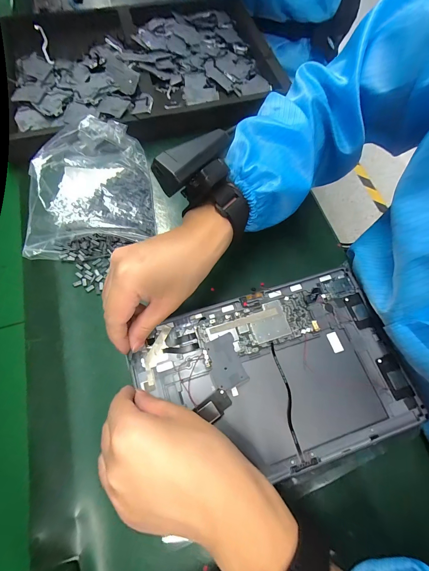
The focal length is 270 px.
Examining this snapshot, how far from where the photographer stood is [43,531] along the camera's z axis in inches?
8.89

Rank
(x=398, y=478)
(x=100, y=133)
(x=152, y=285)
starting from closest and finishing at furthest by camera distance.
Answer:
1. (x=152, y=285)
2. (x=398, y=478)
3. (x=100, y=133)

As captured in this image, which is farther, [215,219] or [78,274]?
[78,274]

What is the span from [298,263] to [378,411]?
0.184m

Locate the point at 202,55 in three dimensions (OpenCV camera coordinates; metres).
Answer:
(-0.021, -0.392, 0.458)

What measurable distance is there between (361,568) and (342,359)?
0.499 ft

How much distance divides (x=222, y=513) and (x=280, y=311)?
18.1cm

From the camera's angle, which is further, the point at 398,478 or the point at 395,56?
the point at 398,478

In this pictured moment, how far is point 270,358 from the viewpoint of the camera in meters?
0.272

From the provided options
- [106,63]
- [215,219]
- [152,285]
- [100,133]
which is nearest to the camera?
[152,285]

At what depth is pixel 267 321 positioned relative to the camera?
284 mm

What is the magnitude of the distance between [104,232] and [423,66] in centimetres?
33.4

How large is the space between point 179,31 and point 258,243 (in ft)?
1.402

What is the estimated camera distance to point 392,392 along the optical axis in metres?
0.261

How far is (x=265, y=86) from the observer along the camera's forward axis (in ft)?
1.417

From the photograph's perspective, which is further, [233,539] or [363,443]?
[363,443]

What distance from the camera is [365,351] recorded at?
276 millimetres

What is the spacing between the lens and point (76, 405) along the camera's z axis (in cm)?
27.0

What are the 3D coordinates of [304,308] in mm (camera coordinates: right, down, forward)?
(97, 25, 291)

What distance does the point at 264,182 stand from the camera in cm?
24.0

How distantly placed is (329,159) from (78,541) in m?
0.451

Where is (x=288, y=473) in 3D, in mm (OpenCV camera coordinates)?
(63, 162, 232)

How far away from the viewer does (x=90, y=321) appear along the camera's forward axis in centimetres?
30.4
